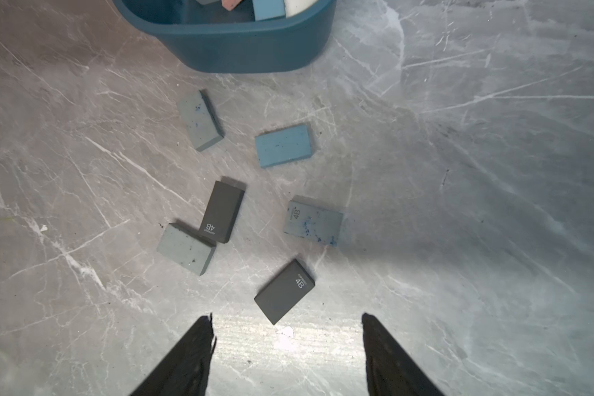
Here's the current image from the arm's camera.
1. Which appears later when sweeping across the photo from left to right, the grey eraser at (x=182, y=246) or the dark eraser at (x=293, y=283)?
The dark eraser.
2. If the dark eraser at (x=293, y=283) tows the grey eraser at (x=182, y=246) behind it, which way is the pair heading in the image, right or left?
Right.
